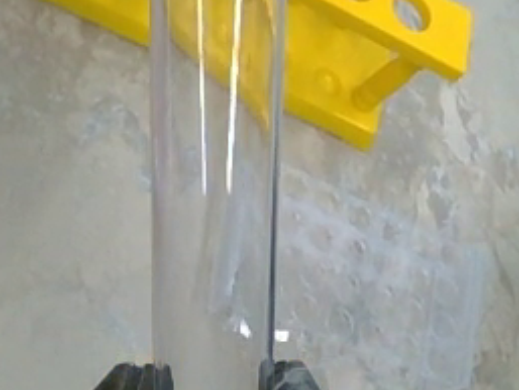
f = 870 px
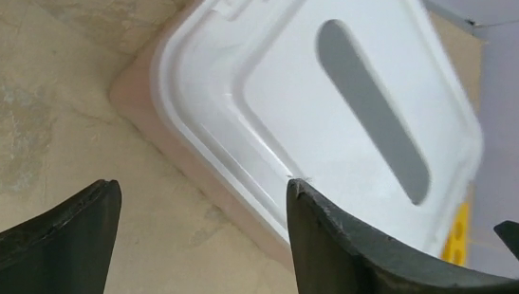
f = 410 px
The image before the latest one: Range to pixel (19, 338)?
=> ~0.367 meters
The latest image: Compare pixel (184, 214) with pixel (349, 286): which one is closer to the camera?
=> Pixel (349, 286)
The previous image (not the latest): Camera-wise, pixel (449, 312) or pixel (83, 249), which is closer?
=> Pixel (83, 249)
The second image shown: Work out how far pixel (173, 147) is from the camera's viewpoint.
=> ~0.327 meters
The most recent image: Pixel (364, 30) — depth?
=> ~0.272 meters
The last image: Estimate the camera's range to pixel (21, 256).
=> ~0.076 meters
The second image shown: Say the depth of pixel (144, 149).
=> ~0.338 meters
